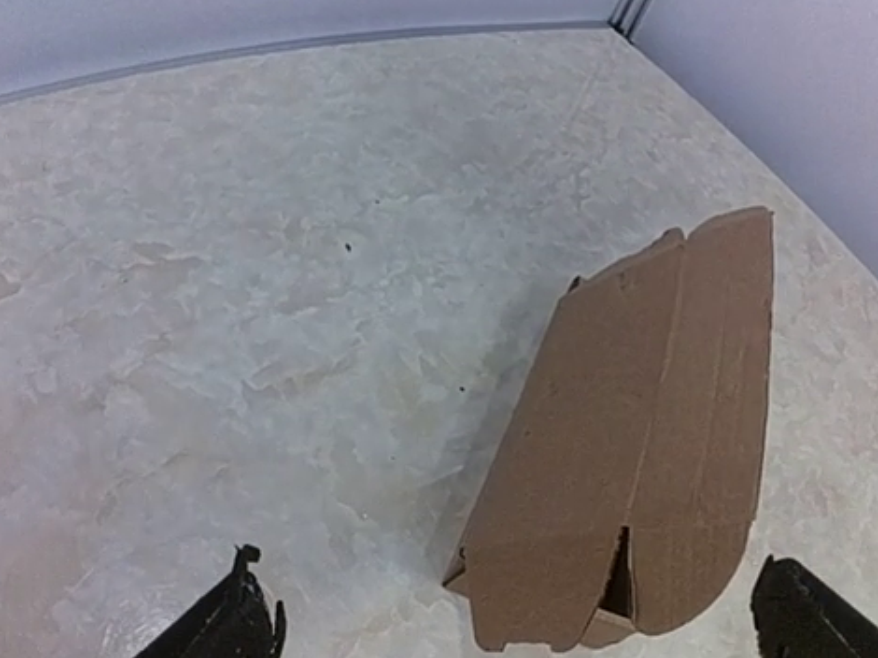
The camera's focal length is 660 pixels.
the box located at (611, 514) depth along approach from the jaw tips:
10.5 cm
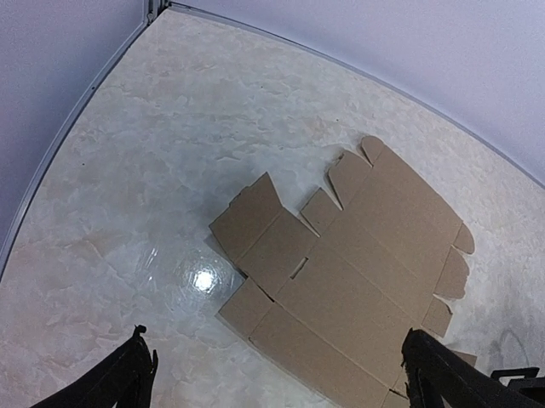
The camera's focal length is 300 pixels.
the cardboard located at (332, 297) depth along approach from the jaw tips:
17.6 cm
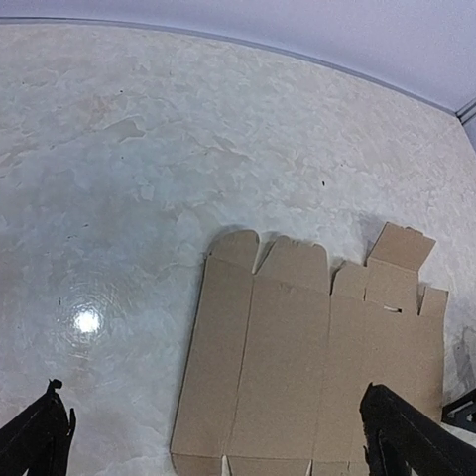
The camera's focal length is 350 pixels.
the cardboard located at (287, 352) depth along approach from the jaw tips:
17.4 cm
